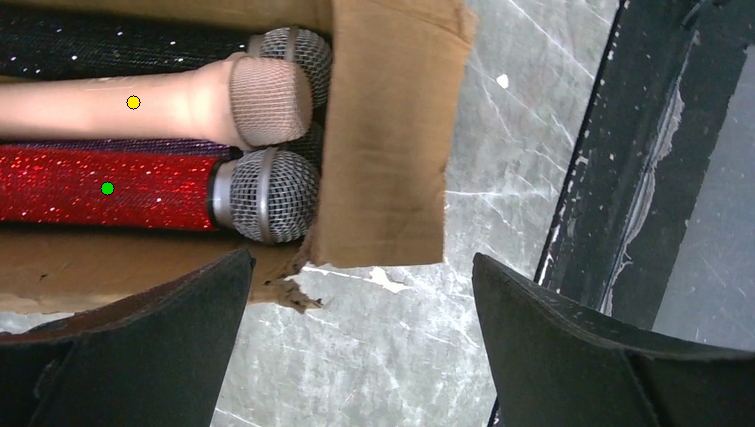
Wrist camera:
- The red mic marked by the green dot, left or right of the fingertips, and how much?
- Left: 5.0in
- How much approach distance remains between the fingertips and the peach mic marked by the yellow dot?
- 3.5in
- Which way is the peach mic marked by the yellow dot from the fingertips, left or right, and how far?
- Left: 4.7in
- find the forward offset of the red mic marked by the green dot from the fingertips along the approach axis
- 1.9in
